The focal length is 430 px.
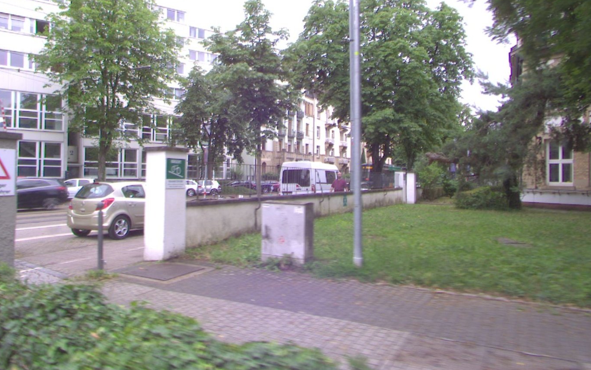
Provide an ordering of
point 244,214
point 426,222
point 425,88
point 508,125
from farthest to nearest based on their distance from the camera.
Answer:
point 425,88 > point 508,125 > point 426,222 > point 244,214

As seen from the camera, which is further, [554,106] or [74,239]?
[554,106]

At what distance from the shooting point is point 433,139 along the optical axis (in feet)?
147

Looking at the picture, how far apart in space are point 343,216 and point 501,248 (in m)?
5.57

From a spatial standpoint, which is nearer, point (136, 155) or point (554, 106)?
point (554, 106)

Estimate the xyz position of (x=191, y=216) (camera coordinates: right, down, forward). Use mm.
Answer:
(-1934, 564, 7798)

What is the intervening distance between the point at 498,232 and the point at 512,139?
244 inches

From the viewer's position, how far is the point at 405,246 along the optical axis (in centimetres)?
828

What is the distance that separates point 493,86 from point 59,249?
17344mm

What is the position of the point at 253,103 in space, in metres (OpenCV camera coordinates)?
(-1.74, -3.19, 17.11)

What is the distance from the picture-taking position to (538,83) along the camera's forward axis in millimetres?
15594

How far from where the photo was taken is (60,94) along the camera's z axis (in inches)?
1330

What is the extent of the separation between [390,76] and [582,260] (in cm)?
2244

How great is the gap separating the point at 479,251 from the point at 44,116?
1388 inches

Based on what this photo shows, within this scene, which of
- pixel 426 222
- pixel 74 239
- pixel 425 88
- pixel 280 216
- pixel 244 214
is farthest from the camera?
pixel 425 88

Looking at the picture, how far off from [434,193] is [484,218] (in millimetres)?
11921

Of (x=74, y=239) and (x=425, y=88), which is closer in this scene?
(x=74, y=239)

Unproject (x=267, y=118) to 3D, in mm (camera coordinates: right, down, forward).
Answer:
(-1265, -2798, 18551)

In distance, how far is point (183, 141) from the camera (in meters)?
38.5

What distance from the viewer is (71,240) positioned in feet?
34.4

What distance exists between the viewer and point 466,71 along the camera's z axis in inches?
1281

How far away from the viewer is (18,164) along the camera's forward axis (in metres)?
4.82

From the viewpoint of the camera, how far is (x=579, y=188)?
21298mm
